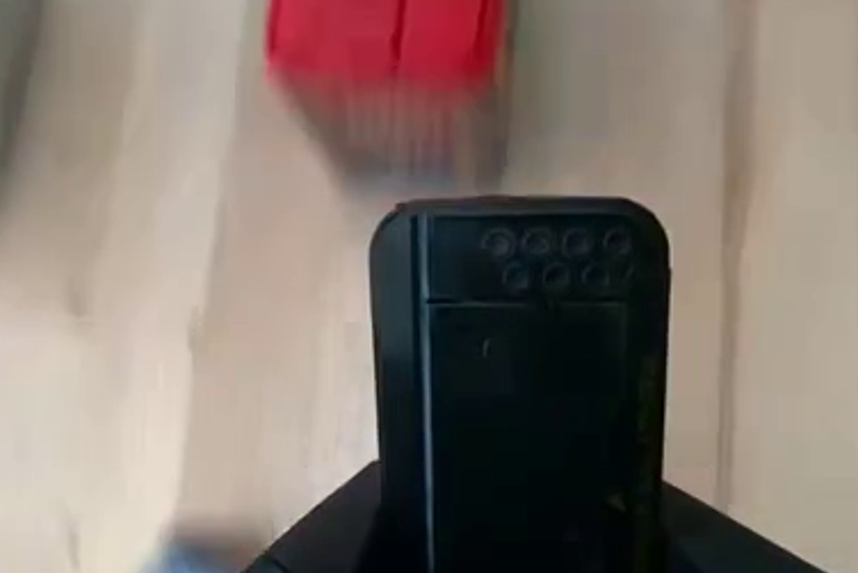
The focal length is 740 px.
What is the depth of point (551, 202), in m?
0.07
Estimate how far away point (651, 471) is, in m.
0.08
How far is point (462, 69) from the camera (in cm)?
19.5
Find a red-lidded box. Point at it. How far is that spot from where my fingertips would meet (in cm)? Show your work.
Where the fingertips would meet: pixel (492, 503), depth ≈ 11.0 cm
Red-lidded box: pixel (384, 23), depth ≈ 19.9 cm
Ahead = object depth - fingertip depth = 19.9 - 11.0 = 8.9 cm
Right of the fingertips ≈ -2.1 cm
Down from the fingertips ≈ -11.4 cm
Total distance = sqrt(ahead^2 + right^2 + down^2) = sqrt(8.9^2 + (-2.1)^2 + (-11.4)^2) = 14.6 cm
